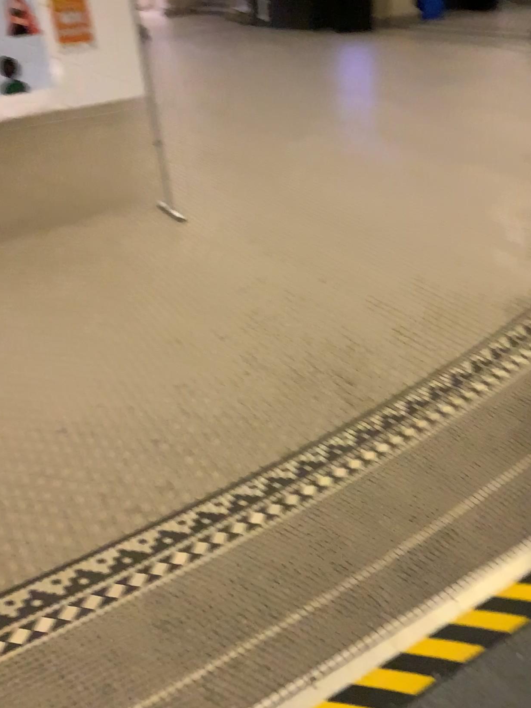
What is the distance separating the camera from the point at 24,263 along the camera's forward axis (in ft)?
12.5

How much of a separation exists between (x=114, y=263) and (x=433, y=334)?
181 cm

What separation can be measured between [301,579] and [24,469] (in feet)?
3.36

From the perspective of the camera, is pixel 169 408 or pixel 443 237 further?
pixel 443 237

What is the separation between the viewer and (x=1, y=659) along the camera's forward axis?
167cm

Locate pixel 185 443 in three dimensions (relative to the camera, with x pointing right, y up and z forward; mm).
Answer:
(-269, -302, 2316)

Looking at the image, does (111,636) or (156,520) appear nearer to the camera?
(111,636)

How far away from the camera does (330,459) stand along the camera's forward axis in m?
2.18

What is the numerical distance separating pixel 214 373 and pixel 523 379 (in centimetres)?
115

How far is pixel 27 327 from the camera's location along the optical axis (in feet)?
10.3

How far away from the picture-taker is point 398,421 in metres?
2.32

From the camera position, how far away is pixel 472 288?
3.06 m

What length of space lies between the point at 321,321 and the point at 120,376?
0.87 m

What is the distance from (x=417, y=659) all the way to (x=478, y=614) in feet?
0.63

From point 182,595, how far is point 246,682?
0.31 m

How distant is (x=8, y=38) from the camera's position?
3.63m

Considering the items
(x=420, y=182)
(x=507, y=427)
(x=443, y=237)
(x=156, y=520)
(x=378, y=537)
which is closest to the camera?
(x=378, y=537)

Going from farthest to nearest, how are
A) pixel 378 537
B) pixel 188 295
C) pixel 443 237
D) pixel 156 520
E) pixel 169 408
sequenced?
pixel 443 237
pixel 188 295
pixel 169 408
pixel 156 520
pixel 378 537

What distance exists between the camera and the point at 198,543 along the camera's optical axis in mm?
1925

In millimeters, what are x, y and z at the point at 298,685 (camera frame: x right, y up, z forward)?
(73, -734, 1532)

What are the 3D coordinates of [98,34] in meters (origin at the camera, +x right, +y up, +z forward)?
(-0.95, 1.82, 3.86)

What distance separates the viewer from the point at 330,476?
2.12 meters

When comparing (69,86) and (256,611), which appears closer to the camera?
(256,611)
